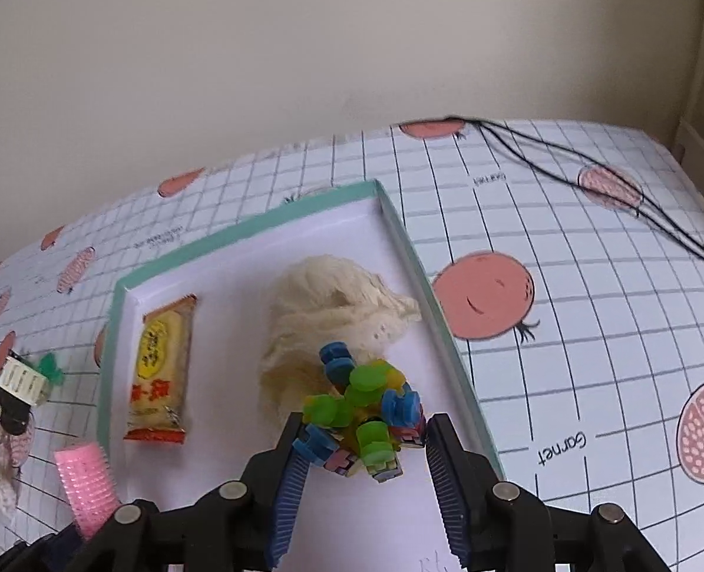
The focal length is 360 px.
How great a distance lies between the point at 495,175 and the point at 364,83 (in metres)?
0.19

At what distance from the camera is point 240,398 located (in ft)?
0.67

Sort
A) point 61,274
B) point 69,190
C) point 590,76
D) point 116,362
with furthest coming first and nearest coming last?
point 69,190
point 61,274
point 590,76
point 116,362

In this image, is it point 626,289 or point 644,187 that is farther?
point 644,187

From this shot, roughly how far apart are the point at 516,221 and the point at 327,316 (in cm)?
16.1

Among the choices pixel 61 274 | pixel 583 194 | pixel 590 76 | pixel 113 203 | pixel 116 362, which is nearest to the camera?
pixel 116 362

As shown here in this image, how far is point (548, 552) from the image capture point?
1.89 inches

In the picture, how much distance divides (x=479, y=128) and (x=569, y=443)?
11.41 inches

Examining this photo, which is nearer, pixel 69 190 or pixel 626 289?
pixel 626 289

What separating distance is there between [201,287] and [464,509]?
0.25m

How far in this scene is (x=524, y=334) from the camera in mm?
192

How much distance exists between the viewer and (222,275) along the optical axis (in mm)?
266

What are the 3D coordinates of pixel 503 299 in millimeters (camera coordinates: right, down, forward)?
(93, 7, 208)

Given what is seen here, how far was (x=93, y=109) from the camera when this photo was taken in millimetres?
354

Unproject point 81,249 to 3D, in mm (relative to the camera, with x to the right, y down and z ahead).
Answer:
(-350, -59, 374)

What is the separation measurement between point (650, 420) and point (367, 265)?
20.4 centimetres

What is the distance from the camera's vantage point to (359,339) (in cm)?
16.8

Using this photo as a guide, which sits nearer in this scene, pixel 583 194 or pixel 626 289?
pixel 626 289

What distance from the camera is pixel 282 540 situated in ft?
0.22

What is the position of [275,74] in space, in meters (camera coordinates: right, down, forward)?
(-0.086, -0.239, 0.350)

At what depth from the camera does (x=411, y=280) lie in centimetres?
21.8

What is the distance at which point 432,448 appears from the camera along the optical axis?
0.326 ft

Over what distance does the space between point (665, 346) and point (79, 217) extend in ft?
2.23
